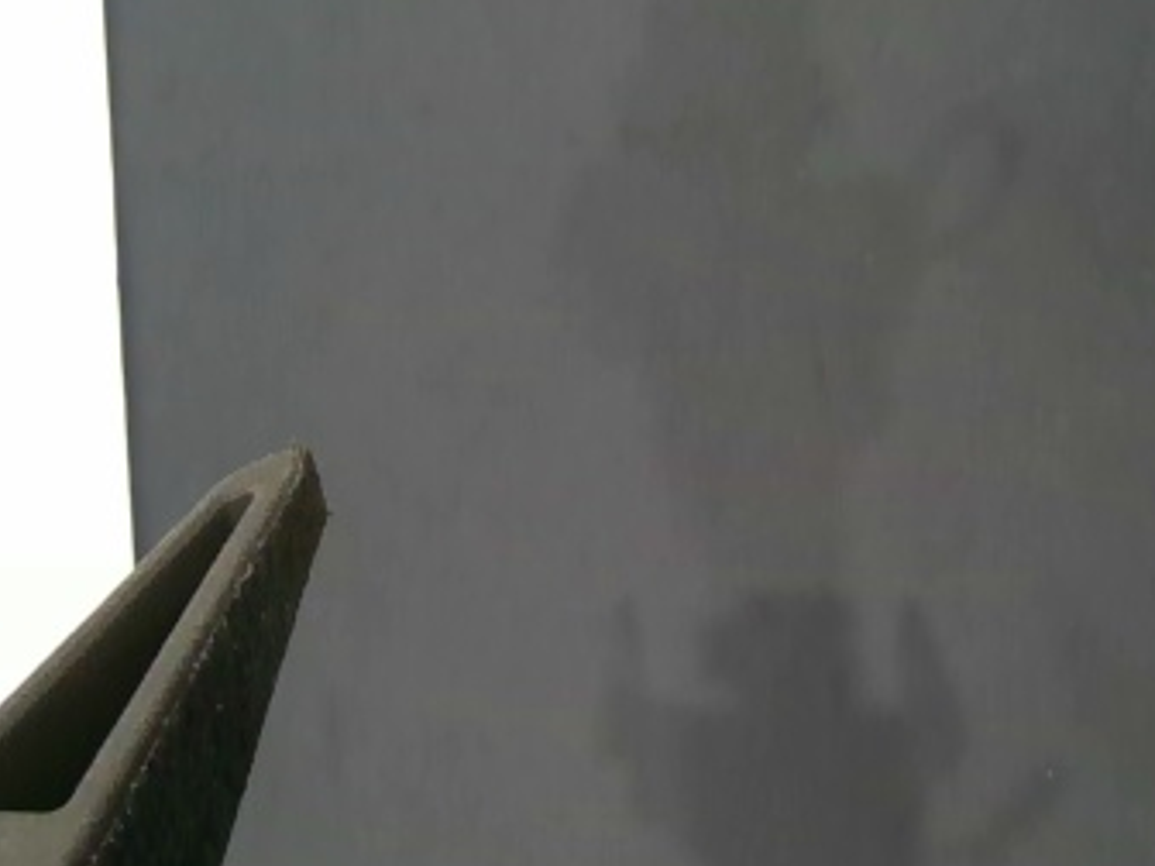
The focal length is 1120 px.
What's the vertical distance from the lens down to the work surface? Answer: 43cm
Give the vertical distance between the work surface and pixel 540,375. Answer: 0cm
